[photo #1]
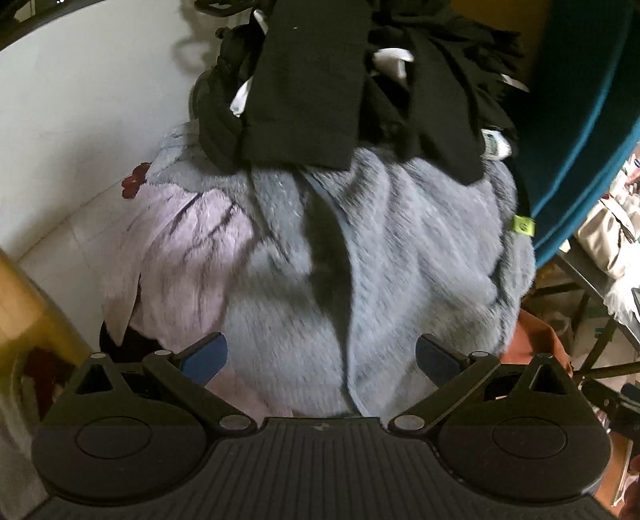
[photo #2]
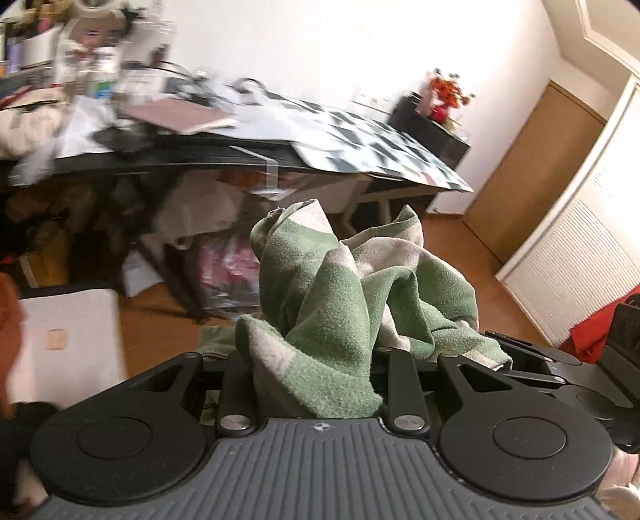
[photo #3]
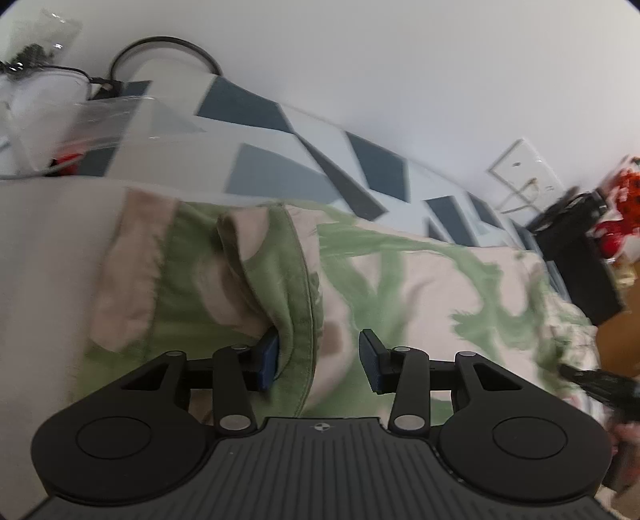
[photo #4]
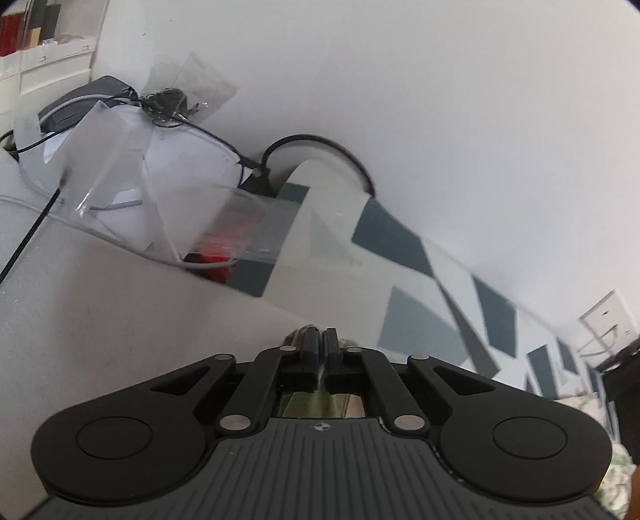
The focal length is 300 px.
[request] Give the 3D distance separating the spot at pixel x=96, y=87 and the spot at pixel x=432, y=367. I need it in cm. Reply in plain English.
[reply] 43.4 cm
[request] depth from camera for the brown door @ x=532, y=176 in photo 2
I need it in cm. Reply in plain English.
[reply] 225.8 cm.
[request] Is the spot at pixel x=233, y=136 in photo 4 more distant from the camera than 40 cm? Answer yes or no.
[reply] no
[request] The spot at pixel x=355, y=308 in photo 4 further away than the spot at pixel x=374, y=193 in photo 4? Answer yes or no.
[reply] no
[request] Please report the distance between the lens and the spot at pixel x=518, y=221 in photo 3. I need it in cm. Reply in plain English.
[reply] 61.3 cm from the camera.
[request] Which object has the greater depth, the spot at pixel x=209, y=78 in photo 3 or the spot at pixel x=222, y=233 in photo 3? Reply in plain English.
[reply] The farther one is the spot at pixel x=209, y=78 in photo 3.
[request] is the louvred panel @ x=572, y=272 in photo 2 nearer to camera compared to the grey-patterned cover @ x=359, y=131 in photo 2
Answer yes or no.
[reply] no
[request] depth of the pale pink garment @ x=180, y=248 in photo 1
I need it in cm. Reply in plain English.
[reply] The depth is 29.6 cm.
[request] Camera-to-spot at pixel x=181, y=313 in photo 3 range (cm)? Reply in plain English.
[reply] The depth is 13.7 cm.
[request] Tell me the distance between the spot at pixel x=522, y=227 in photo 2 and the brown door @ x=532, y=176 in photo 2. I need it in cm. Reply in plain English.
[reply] Straight line: 51.5 cm.
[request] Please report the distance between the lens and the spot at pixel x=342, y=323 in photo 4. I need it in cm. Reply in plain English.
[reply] The spot at pixel x=342, y=323 in photo 4 sits about 22.2 cm away.
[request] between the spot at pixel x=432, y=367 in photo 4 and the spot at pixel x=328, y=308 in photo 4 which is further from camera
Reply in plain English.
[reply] It's the spot at pixel x=328, y=308 in photo 4.
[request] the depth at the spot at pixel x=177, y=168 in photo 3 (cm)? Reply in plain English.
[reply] That's 20.2 cm.
